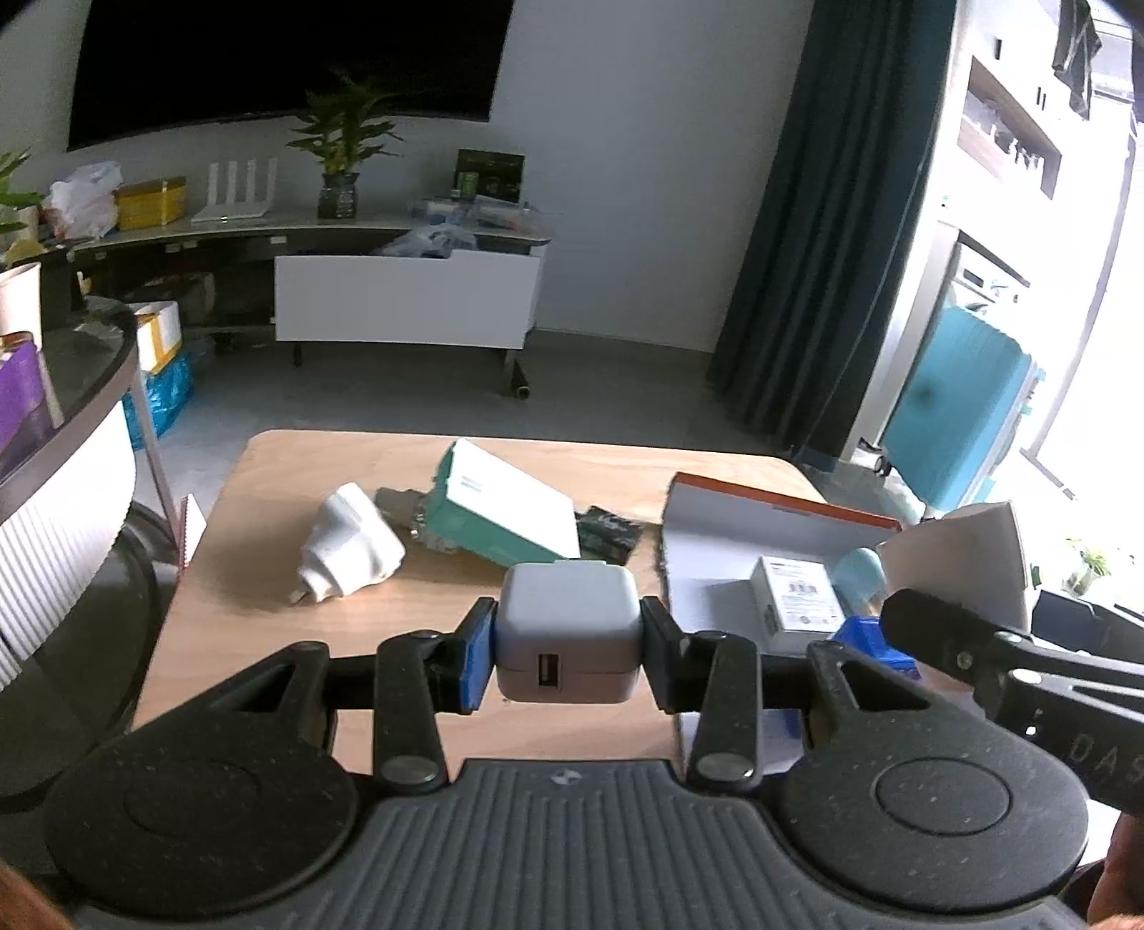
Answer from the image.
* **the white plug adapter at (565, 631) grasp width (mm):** 34
